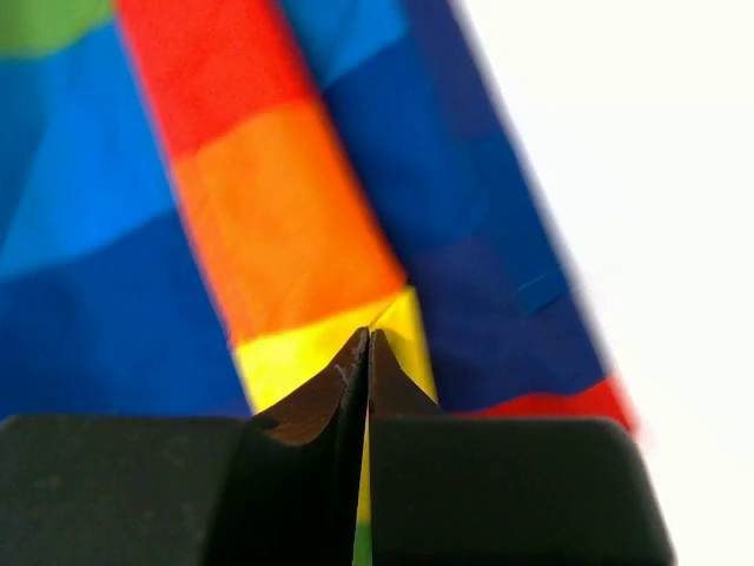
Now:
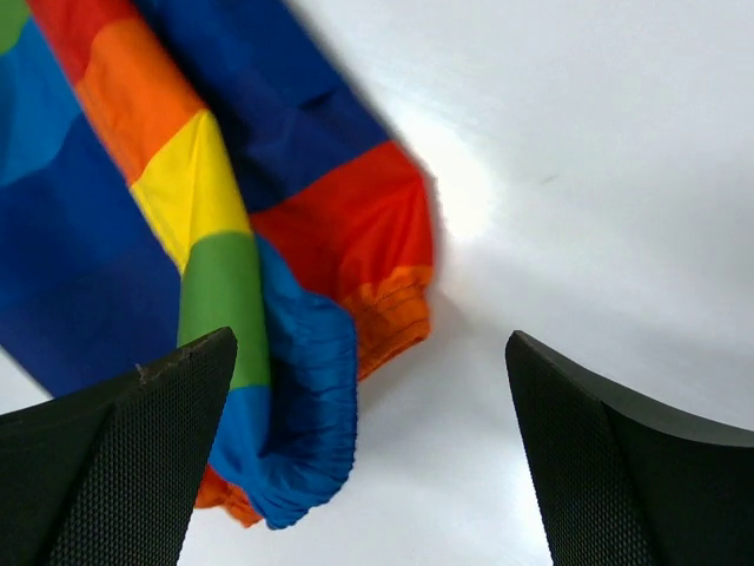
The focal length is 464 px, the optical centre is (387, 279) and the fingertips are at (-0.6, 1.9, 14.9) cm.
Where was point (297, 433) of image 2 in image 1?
out of view
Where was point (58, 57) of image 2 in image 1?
[153, 104]
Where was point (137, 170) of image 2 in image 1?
[256, 330]
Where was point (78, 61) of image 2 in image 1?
[192, 127]
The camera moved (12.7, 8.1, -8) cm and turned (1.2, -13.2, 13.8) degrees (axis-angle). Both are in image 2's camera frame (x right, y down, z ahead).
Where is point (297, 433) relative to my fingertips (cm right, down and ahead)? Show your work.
Match in image 1: out of view, so can't triangulate
Depth by eye ≈ 19.4 cm
Right of the camera = (x − centre x) × depth ÷ focal length = (297 − 387) × 19.4 ÷ 464 = -3.8 cm
Down from the camera = (y − centre y) × depth ÷ focal length = (433 − 279) × 19.4 ÷ 464 = 6.4 cm
Offset = (right, down, depth) − fingertips = (-3.8, 6.4, 19.4) − (-0.6, 1.9, 14.9) = (-3.2, 4.5, 4.5) cm
Is that point where the fingertips would close? no
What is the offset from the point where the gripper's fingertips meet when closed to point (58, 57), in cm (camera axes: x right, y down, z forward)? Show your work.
Match in image 1: (153, 104)
Lens distortion: small
Corrected for the turn = (153, 104) rotated by (-1.2, 13.2, -13.8) degrees = (246, 173)
Parallax in x = 246 − 58 = 188 px
Pixels from centre = 246 − 387 = -141 px
Depth = (focal length × move right − pixels from centre × move ahead) ÷ parallax = (464 × 12.7 − (-141) × (-8)) ÷ 188 = (5892.8 − 1128) ÷ 188 = 4764.8 ÷ 188 = 25.3 cm
Right of the camera ≈ -18.2 cm
Down from the camera ≈ -12.3 cm
Offset = (right, down, depth) − fingertips = (-18.2, -12.3, 25.3) − (-0.6, 1.9, 14.9) = (-17.6, -14.2, 10.4) cm
Is that point where the fingertips would close? no
